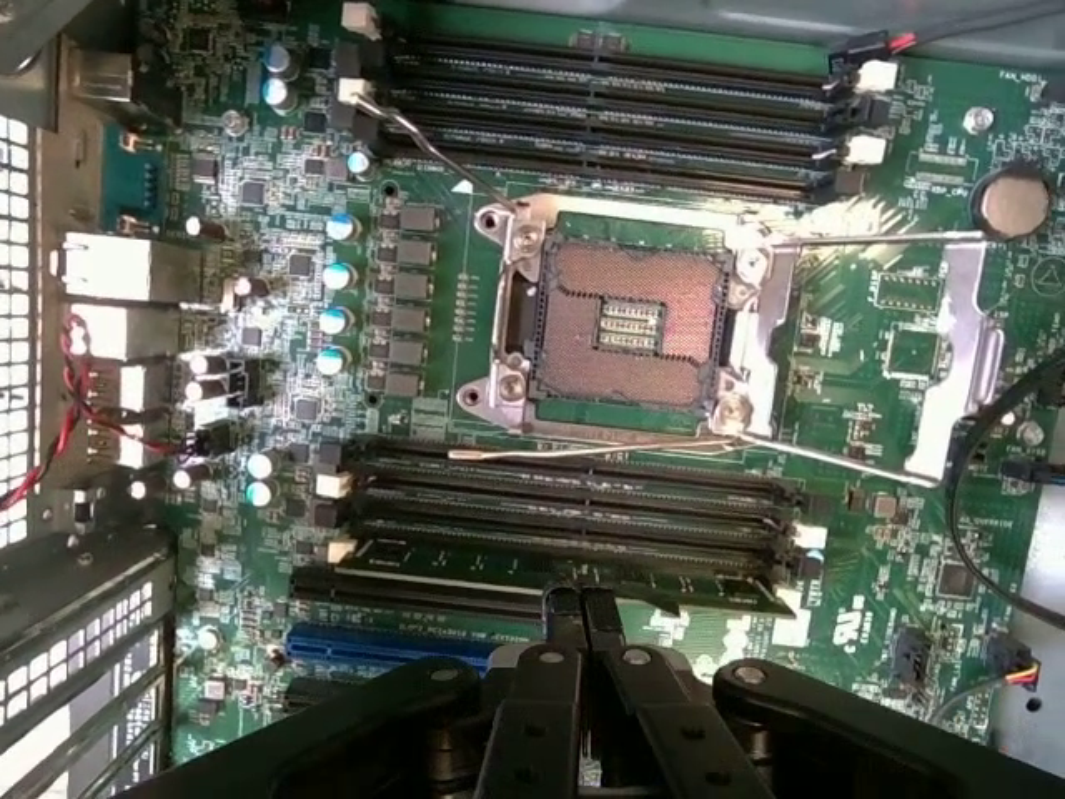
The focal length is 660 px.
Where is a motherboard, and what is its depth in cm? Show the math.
Position in the image: (671, 282)
Opposite edges: (168, 381), (1012, 381)
Size in pixels = 1012 - 168 = 844 px
Physical size: about 27.2 cm
Distance from the camera = focal length * physical size / size in pixels = 660 * 27.2 / 844 = 21.3 cm
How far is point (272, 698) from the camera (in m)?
0.227
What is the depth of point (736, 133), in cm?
19.7
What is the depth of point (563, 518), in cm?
21.4
